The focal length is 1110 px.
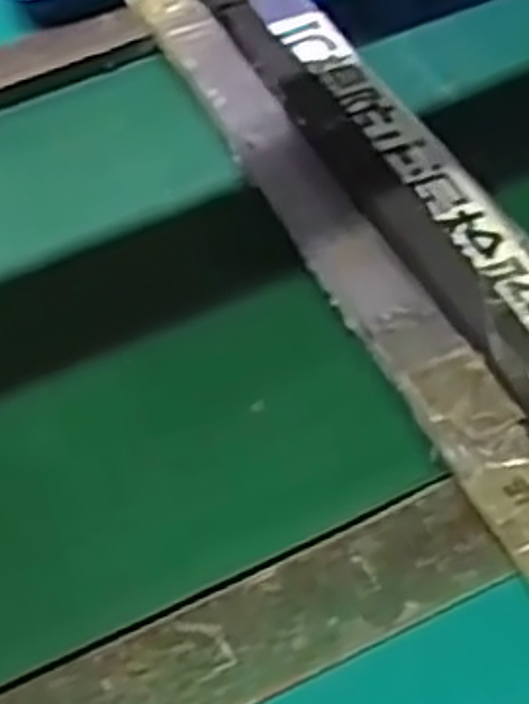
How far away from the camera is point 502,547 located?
0.41m

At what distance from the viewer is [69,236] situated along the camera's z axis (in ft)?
2.07

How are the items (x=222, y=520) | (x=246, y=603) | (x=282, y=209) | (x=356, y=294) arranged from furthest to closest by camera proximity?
(x=282, y=209) → (x=356, y=294) → (x=222, y=520) → (x=246, y=603)

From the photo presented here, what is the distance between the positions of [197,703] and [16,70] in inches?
18.27

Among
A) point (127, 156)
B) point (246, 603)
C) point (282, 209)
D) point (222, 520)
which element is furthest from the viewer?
point (127, 156)

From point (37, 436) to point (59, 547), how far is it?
53mm

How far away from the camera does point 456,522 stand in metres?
0.43

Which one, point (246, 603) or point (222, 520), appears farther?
point (222, 520)

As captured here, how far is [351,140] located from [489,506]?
222mm

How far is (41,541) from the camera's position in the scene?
47.2cm

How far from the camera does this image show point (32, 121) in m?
0.69

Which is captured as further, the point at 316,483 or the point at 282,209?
the point at 282,209

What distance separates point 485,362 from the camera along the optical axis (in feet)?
1.50

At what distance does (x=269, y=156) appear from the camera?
0.59m

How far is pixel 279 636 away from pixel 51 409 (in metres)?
0.15

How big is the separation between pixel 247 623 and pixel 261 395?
0.379 ft

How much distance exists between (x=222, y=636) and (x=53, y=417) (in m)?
0.14

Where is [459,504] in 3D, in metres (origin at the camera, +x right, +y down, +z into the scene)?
(0.078, 0.061, 0.436)

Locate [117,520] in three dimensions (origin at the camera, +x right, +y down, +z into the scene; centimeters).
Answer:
(-6.2, 7.2, 47.5)

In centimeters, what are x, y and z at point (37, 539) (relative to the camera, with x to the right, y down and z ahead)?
(-9.5, 7.9, 47.2)

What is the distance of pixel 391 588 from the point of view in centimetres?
41.7

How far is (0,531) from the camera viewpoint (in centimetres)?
47.6
